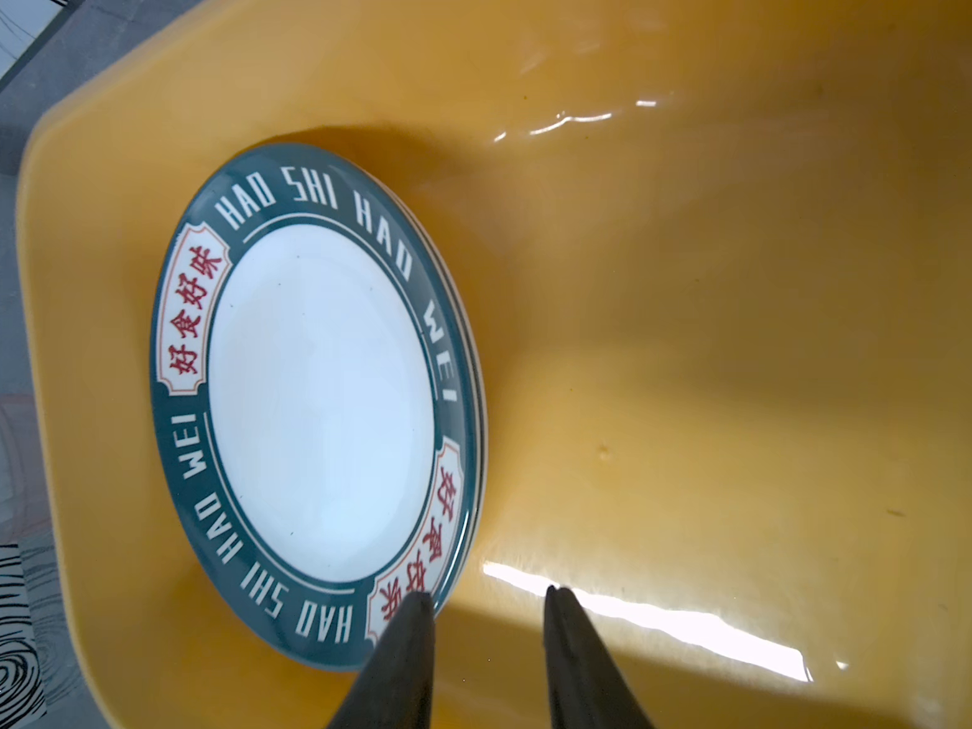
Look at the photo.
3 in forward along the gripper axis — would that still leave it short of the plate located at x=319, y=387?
Yes
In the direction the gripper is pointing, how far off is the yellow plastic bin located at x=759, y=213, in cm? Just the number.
6.1
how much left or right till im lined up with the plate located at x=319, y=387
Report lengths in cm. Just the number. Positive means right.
-7.1
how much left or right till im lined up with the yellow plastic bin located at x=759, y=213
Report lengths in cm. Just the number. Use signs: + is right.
7.8
